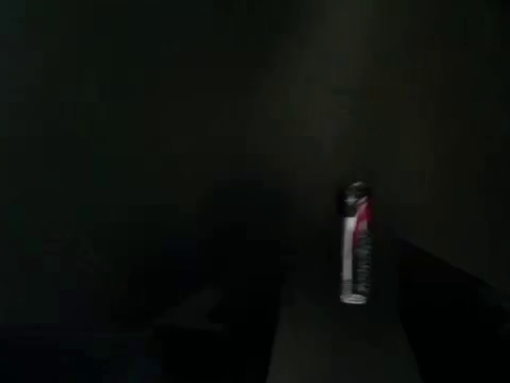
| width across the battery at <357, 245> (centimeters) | 1 |
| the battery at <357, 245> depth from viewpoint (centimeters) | 13 |
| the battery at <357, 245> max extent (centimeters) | 5 |
